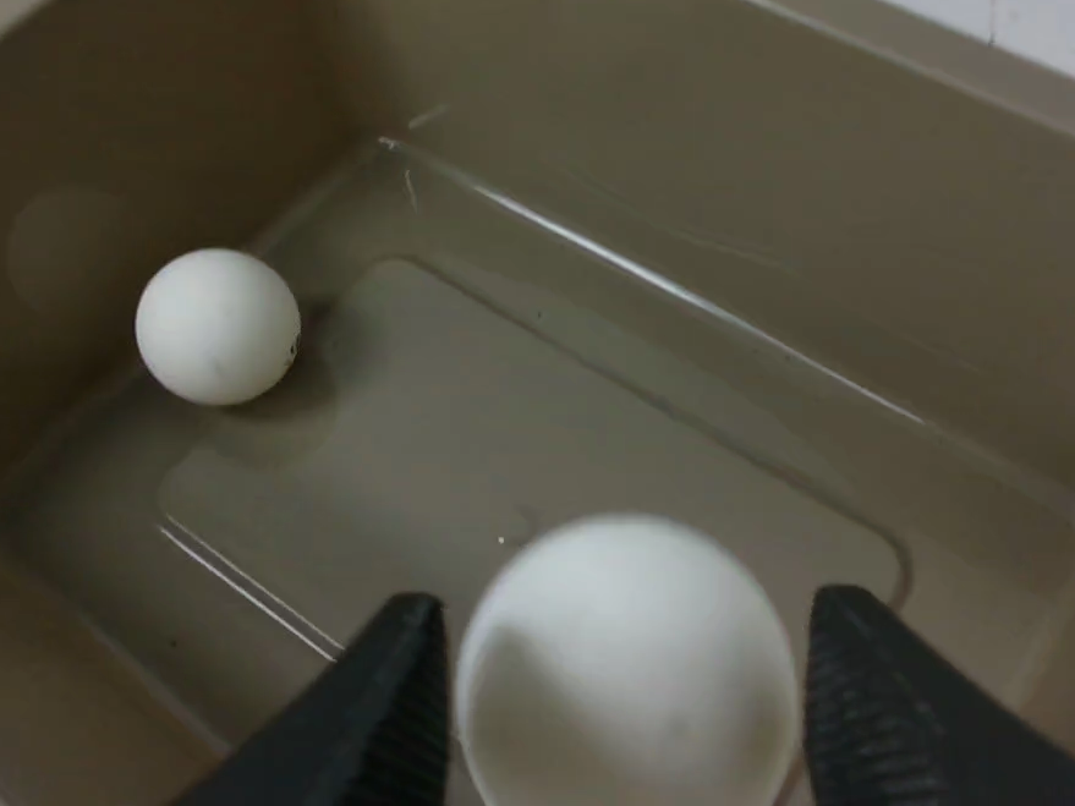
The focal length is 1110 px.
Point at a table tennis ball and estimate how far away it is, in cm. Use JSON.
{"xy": [217, 306], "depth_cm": 27.7}
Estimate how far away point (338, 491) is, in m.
0.29
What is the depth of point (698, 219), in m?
0.30
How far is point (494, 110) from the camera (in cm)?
32.2
